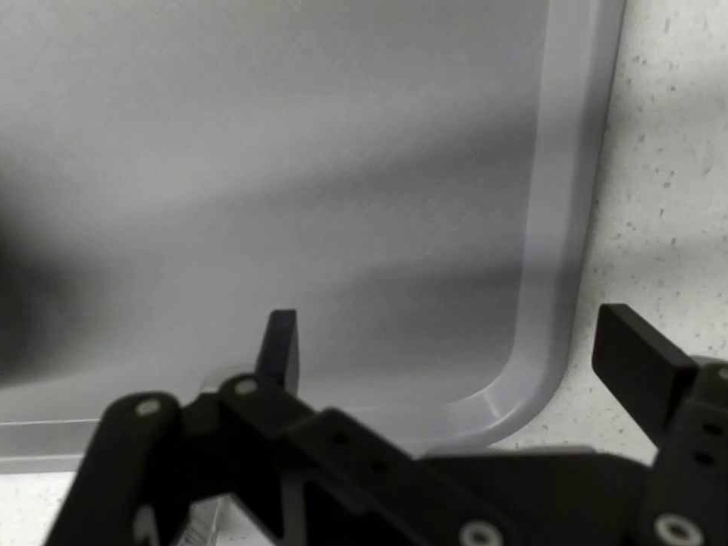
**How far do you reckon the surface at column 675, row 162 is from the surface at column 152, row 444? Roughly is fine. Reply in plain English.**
The surface at column 675, row 162 and the surface at column 152, row 444 are 23 cm apart.

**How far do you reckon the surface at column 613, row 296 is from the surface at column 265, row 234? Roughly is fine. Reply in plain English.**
The surface at column 613, row 296 and the surface at column 265, row 234 are 16 cm apart.

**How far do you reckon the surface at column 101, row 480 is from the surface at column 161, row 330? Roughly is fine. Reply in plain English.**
The surface at column 101, row 480 and the surface at column 161, row 330 are 18 cm apart.

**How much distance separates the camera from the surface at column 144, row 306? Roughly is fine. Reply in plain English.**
The camera depth at the surface at column 144, row 306 is 25 cm.

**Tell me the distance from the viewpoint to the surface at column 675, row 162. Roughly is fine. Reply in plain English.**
The distance between the lens and the surface at column 675, row 162 is 24 cm.

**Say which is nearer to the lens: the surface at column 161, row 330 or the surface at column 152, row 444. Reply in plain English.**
Depth-wise, of the surface at column 161, row 330 and the surface at column 152, row 444, the nearer is the surface at column 152, row 444.

